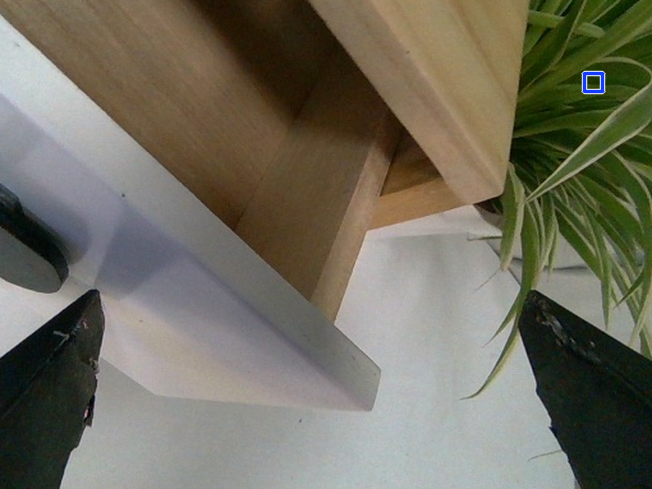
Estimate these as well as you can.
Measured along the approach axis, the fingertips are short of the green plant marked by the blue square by 17 centimetres.
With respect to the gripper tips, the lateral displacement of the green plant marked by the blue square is 16 centimetres right.
